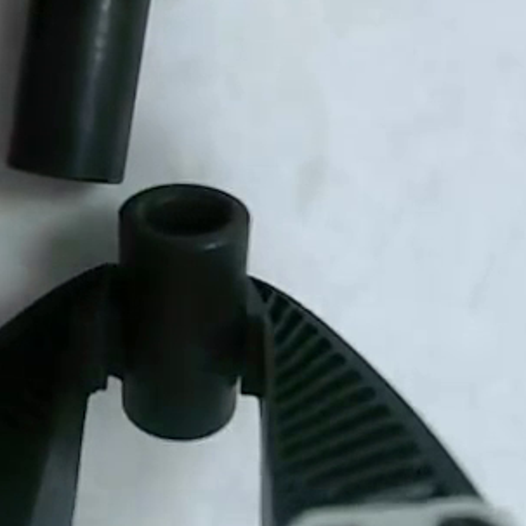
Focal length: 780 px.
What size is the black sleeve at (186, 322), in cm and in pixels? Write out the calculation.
Actual span ≈ 3.9 cm
Opposite edges: (186, 184), (186, 440)
Span in pixels = 440 - 184 = 256 px
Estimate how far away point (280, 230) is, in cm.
13.3
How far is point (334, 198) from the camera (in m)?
0.13
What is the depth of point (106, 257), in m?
0.13
